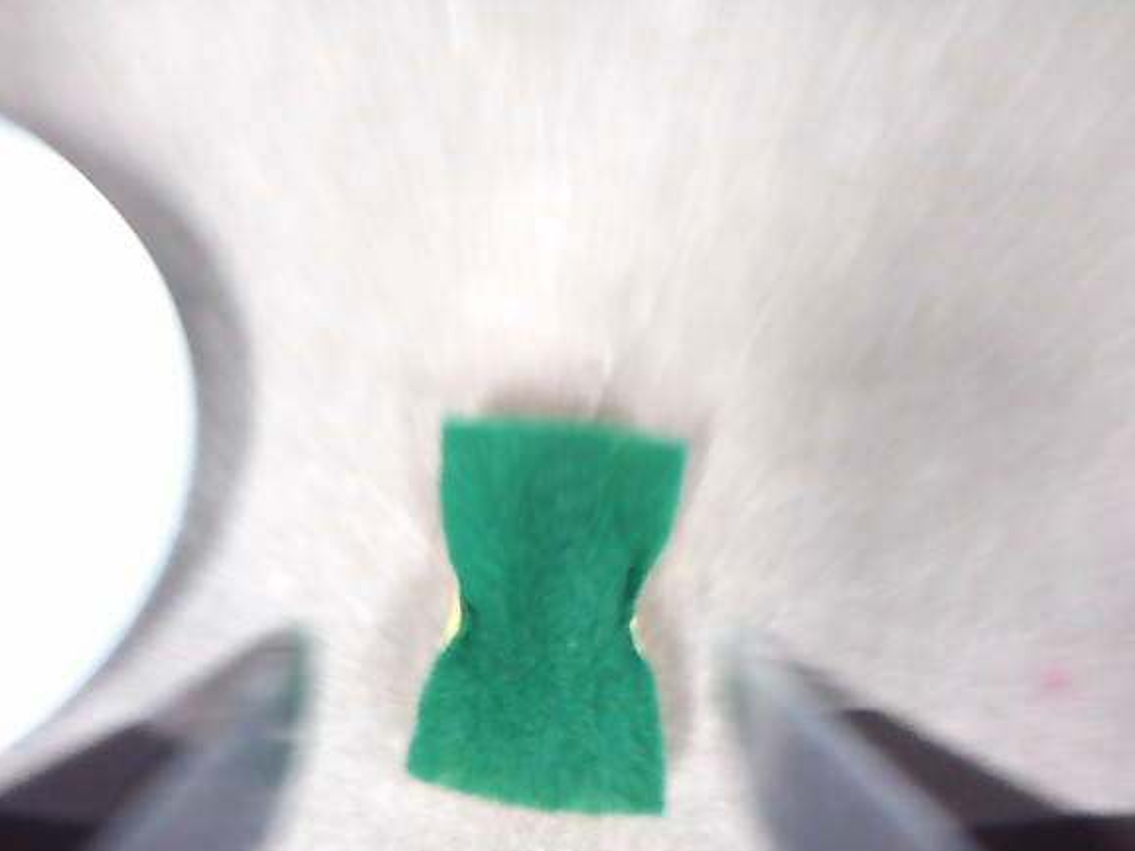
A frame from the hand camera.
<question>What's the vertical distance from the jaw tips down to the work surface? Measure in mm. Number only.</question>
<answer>129</answer>
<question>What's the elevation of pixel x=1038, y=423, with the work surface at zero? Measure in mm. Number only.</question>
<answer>0</answer>
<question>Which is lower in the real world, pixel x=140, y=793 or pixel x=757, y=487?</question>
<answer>pixel x=757, y=487</answer>
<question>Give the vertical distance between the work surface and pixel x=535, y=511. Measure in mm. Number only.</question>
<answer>20</answer>
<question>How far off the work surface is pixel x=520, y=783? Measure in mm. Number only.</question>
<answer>18</answer>
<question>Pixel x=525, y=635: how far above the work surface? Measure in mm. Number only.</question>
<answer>18</answer>
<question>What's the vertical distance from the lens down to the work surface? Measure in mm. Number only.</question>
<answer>265</answer>
